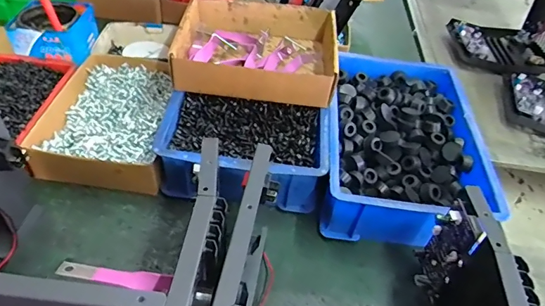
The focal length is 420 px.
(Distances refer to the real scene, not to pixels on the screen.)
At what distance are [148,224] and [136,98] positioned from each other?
215 millimetres

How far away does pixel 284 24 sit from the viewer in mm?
675

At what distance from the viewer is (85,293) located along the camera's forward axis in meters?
0.292

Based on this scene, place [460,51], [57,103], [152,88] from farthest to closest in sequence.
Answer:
[460,51] > [152,88] > [57,103]

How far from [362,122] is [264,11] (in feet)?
0.787

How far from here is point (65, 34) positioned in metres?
0.602

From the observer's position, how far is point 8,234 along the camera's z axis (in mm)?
416

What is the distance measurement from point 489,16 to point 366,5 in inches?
14.90

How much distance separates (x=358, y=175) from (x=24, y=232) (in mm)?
399

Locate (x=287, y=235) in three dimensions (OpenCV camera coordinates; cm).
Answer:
(1.9, 10.1, 51.8)

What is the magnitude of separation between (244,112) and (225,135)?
0.045 m

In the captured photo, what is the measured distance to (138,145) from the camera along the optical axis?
53.8 centimetres

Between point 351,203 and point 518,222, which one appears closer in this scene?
point 351,203

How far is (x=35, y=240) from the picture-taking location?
18.39 inches

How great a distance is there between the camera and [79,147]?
529 mm

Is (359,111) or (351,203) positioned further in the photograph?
(359,111)

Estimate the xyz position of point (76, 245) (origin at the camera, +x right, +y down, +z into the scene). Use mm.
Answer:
(-221, 105, 474)

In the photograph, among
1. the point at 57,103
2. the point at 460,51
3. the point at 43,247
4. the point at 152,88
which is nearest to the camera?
the point at 43,247

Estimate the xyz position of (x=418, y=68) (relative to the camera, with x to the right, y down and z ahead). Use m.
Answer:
(0.237, -0.138, 0.686)

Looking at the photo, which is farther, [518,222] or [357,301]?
[518,222]

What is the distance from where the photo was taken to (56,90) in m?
0.566

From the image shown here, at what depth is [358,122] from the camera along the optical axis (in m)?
0.590

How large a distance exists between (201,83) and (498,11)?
1.026 m
